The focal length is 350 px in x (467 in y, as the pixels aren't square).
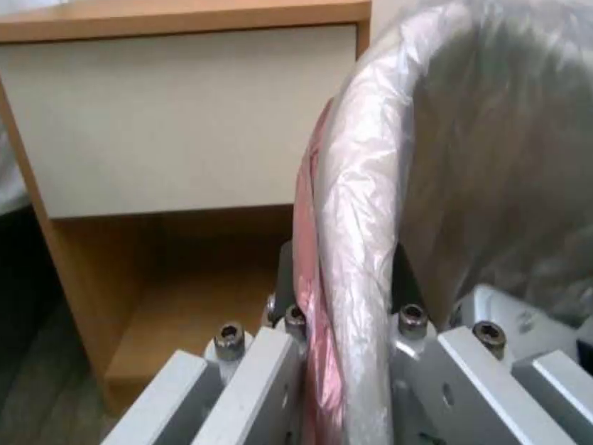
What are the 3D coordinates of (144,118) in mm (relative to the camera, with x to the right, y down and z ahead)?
(-160, -82, 368)

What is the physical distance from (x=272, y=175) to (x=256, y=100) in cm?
6.5

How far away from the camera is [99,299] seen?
1.696ft

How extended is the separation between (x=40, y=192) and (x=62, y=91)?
104 millimetres

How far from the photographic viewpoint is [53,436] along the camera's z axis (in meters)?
0.535

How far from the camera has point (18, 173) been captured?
446 millimetres

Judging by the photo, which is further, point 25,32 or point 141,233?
point 141,233

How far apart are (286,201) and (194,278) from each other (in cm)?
35.4

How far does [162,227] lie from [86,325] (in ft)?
0.974

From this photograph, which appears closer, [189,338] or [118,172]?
[118,172]

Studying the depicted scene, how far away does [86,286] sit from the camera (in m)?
0.488

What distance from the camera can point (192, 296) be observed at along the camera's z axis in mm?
649

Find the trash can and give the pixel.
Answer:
(360, 205)

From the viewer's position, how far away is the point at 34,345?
660 millimetres

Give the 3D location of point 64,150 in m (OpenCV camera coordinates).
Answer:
(-0.254, -0.059, 0.383)

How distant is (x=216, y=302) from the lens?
63.3 cm

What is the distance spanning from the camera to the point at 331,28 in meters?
0.332

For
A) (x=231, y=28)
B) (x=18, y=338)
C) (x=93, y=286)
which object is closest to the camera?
(x=231, y=28)
